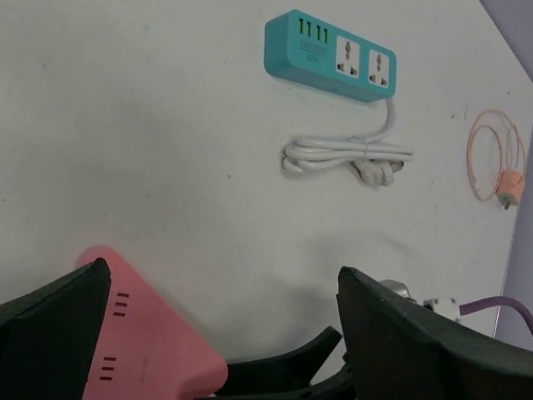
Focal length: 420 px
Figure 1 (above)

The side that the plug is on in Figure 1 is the right.
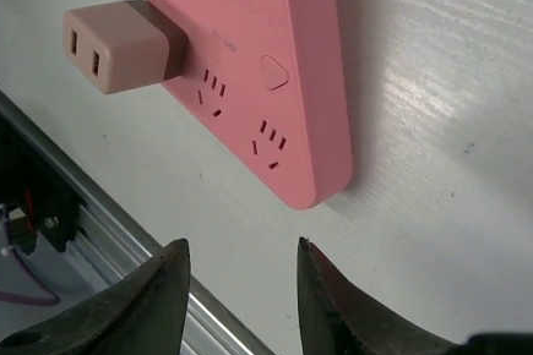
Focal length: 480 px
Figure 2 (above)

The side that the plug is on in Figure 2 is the left.
